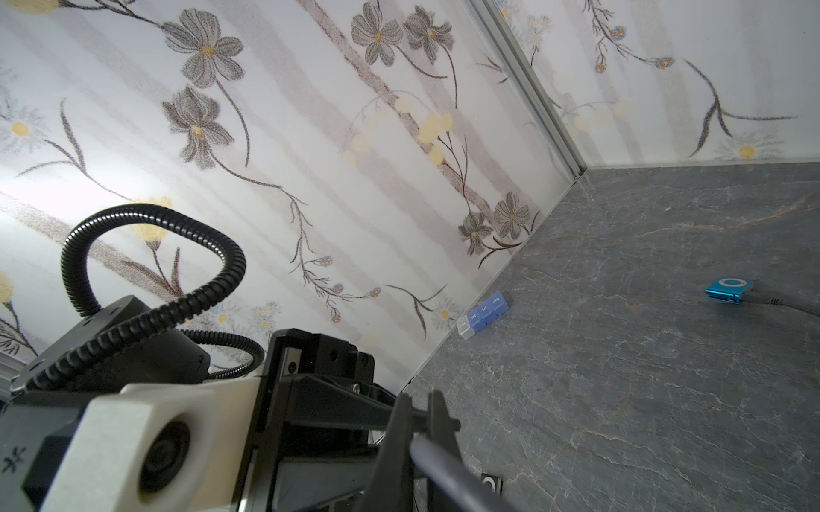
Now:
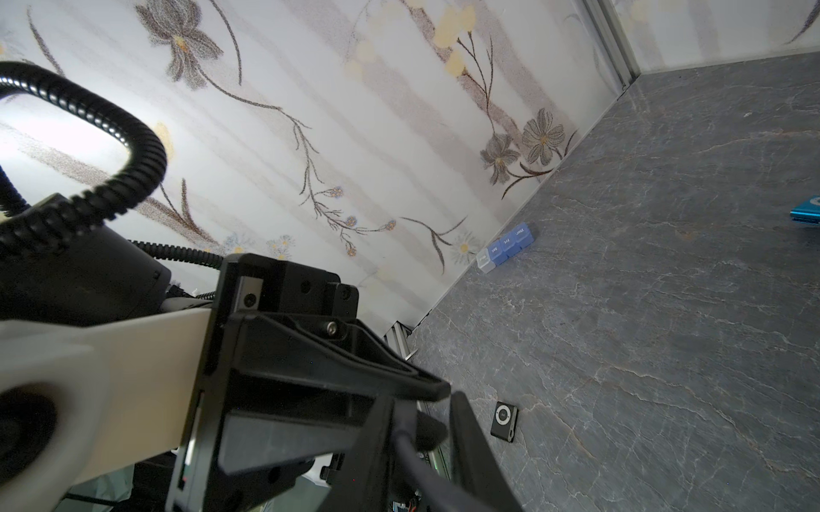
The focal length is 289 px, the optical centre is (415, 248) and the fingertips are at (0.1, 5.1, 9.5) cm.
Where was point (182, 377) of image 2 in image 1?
[238, 437]
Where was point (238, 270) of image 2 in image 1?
[282, 343]
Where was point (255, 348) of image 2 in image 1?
[304, 402]
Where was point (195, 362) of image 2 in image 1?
[247, 423]
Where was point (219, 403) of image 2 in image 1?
[273, 453]
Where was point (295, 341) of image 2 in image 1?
[336, 393]
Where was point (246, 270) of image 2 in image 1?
[289, 342]
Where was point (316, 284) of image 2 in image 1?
[341, 353]
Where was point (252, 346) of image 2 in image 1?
[302, 400]
